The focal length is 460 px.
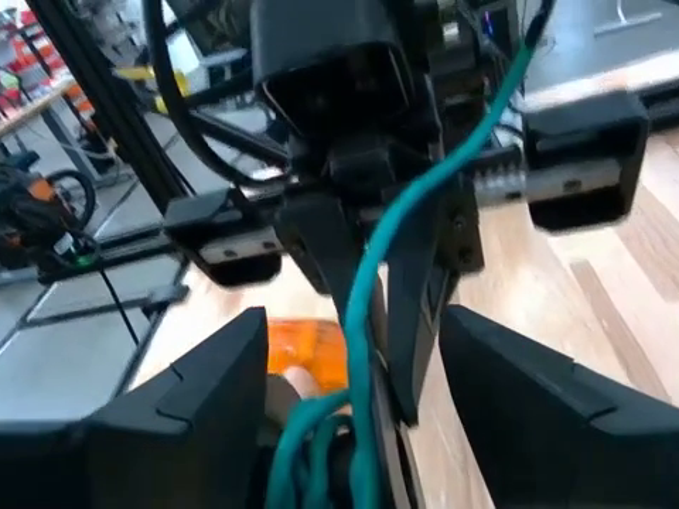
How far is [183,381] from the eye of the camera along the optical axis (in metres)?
0.066

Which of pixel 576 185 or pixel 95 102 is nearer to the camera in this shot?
pixel 576 185

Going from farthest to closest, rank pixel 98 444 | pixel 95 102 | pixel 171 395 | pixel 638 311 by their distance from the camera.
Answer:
pixel 95 102 > pixel 638 311 > pixel 171 395 > pixel 98 444

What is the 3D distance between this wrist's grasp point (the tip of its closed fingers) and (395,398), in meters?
0.044

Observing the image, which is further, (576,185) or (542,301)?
(542,301)

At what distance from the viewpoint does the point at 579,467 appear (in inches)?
2.48

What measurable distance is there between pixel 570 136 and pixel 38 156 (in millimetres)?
3979

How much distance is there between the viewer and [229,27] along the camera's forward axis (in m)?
2.262

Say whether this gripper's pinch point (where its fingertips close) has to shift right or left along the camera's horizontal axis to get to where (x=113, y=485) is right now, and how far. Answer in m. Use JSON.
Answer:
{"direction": "left", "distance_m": 0.023}

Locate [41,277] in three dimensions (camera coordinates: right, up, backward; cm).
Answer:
(-45.3, -3.6, -66.1)

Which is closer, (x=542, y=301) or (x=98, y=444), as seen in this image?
(x=98, y=444)

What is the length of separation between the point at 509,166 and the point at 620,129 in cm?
3.5

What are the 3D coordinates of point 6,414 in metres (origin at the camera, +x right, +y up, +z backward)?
(-1.289, -0.622, -1.670)

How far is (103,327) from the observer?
1949mm

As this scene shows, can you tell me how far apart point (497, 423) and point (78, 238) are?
72.7 centimetres

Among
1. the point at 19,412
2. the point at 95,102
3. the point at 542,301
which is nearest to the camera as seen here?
the point at 542,301

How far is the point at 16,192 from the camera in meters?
0.585

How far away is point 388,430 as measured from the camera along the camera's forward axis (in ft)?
0.429

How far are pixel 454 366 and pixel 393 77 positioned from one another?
95 millimetres

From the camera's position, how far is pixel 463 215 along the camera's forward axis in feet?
0.543

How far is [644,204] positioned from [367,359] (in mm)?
379

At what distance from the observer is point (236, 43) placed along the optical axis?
7.563 feet

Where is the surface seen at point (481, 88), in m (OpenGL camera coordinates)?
(0.137, 0.162, -0.453)

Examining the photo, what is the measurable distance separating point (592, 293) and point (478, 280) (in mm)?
84

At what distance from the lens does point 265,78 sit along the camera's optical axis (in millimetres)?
138

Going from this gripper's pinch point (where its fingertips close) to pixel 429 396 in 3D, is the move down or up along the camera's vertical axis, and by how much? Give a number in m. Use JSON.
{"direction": "down", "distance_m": 0.081}

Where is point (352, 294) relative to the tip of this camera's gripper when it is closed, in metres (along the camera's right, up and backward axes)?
(0.001, 0.005, -0.039)
